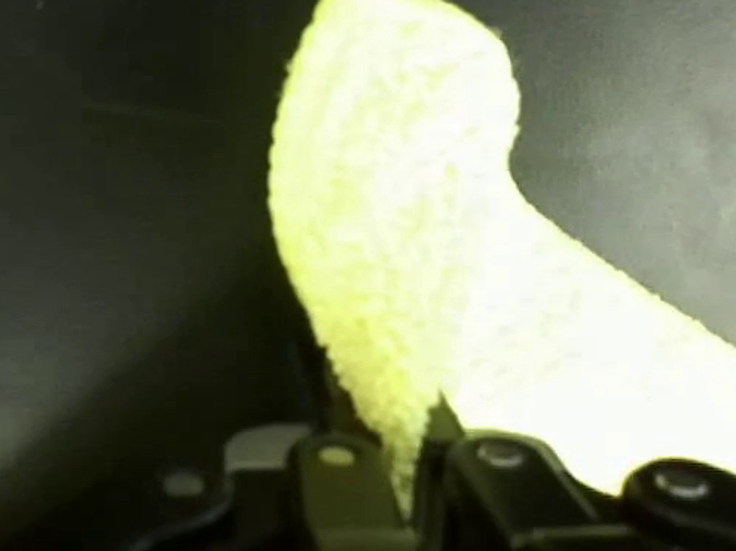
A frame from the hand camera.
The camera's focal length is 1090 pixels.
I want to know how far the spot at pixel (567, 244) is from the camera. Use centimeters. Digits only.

18.6

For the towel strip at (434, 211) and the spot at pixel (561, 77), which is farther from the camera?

spot at pixel (561, 77)

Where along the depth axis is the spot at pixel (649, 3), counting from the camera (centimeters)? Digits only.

19.1

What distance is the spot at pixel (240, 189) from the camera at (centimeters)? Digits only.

18.7

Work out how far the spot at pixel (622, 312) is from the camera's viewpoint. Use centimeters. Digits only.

18.6

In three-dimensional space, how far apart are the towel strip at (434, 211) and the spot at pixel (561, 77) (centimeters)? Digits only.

4.4

